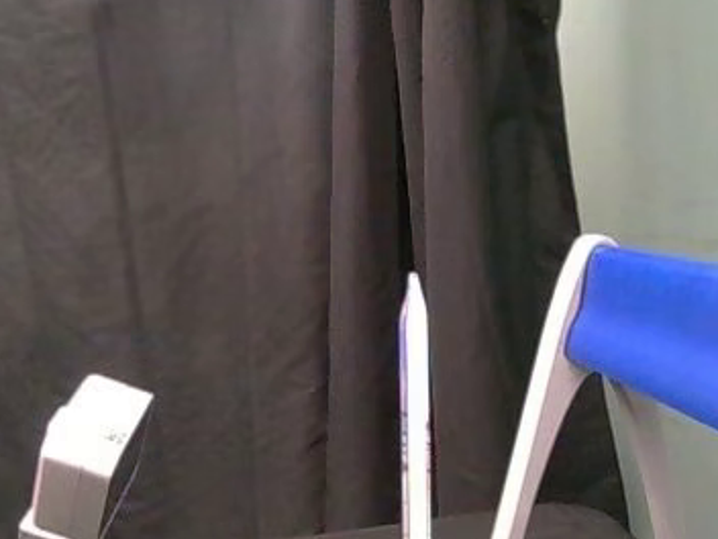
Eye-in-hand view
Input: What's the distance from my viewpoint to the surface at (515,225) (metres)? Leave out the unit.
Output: 0.945
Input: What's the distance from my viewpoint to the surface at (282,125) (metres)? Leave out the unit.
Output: 1.134
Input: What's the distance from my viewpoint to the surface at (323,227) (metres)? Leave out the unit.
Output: 1.103
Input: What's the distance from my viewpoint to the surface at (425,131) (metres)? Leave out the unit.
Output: 0.856
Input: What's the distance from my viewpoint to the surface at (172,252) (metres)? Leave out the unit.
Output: 1.207
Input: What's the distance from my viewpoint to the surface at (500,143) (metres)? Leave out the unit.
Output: 0.925
